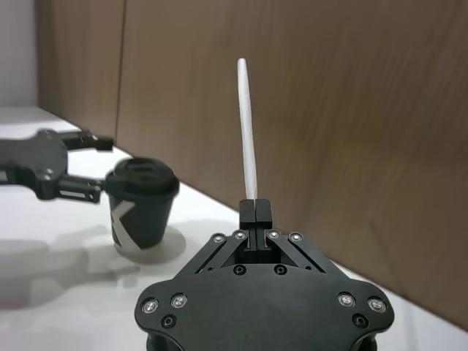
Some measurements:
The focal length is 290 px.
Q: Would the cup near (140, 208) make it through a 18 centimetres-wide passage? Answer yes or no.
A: yes
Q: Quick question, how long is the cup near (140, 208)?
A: 12.0 centimetres
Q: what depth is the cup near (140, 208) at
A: 33.8 centimetres
